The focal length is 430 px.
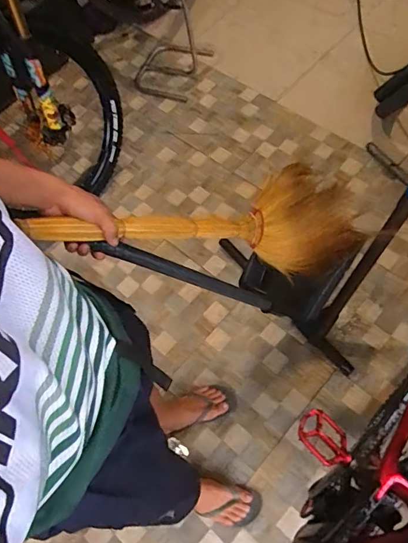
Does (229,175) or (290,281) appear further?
(229,175)

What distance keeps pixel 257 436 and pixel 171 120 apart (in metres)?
1.359

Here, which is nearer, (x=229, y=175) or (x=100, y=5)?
(x=229, y=175)

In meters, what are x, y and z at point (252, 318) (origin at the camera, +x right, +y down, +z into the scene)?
(0.173, 0.169, 1.481)

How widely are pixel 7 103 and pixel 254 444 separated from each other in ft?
4.400

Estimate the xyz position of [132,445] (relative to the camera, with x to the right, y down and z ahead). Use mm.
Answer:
(-103, 260, 634)

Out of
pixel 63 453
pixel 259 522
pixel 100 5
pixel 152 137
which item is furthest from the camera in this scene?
pixel 100 5

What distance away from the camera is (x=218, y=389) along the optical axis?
4.504 ft

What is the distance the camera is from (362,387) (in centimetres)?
128.7

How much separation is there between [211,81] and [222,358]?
4.251 ft

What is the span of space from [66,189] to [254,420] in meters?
0.959

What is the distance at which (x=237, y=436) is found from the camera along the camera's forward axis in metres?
1.304

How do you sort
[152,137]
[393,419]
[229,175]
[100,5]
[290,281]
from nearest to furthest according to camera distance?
[393,419]
[290,281]
[229,175]
[152,137]
[100,5]

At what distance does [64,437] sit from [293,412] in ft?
3.358

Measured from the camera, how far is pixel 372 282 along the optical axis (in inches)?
56.12

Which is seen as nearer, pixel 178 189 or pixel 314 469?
pixel 314 469

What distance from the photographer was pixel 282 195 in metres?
1.097

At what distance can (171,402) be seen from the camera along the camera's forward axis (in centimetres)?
135.0

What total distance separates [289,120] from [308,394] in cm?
116.8

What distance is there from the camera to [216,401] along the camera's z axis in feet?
4.427

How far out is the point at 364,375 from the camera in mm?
1307

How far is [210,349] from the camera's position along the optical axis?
1454 millimetres

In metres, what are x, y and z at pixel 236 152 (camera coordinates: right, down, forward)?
(0.144, -0.492, 1.817)
